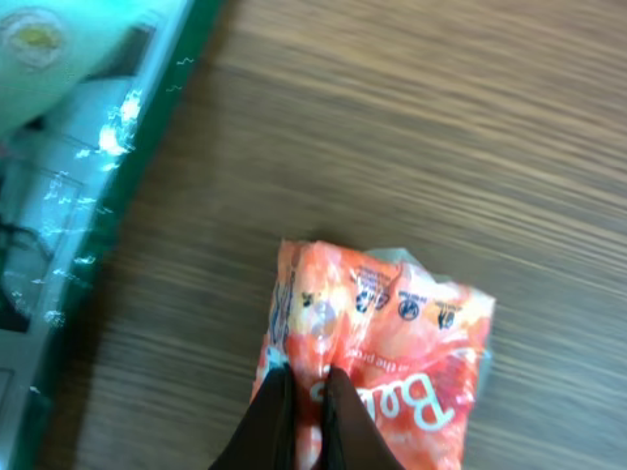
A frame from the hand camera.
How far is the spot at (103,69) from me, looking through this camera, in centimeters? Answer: 10.4 centimeters from the camera.
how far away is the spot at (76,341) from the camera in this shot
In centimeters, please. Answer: 11.6 centimeters from the camera.
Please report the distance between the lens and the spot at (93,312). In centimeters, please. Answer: Maybe 11.7 centimeters.
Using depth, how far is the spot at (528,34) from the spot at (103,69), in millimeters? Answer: It's about 122 millimeters.
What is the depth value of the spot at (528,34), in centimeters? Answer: It's 12.9 centimeters away.
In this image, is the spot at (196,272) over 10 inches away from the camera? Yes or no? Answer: no
